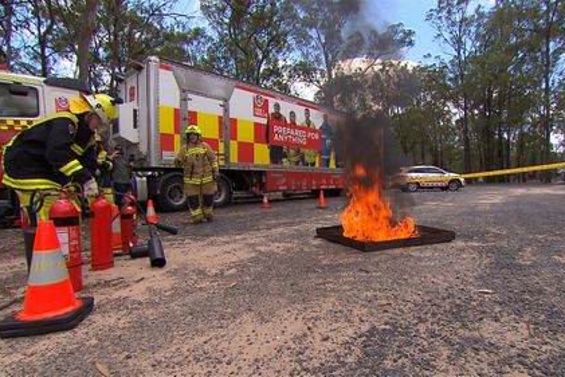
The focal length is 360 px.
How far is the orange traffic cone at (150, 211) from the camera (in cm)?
510.9
